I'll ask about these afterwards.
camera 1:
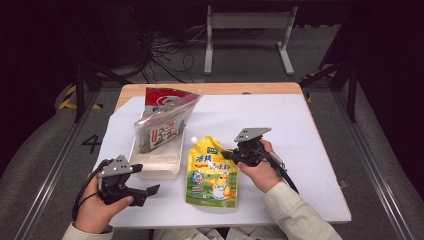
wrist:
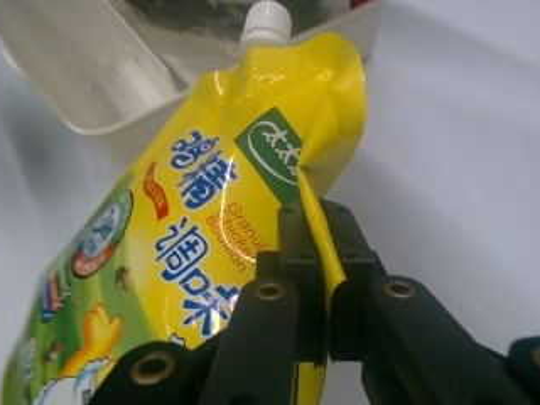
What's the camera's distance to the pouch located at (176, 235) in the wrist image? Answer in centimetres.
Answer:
around 9.7 centimeters
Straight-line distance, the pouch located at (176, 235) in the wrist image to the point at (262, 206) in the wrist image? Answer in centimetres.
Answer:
around 2.4 centimeters
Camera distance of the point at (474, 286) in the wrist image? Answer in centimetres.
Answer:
around 17.6 centimeters
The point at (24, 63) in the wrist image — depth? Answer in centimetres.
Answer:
around 19.4 centimeters
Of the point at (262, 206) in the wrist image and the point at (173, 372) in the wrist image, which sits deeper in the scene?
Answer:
the point at (262, 206) in the wrist image
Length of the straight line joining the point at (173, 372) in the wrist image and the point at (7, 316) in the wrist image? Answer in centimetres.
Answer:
around 20.3 centimeters
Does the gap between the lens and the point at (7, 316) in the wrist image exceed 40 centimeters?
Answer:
no
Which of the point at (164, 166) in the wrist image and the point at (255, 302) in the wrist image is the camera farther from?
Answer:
the point at (164, 166) in the wrist image
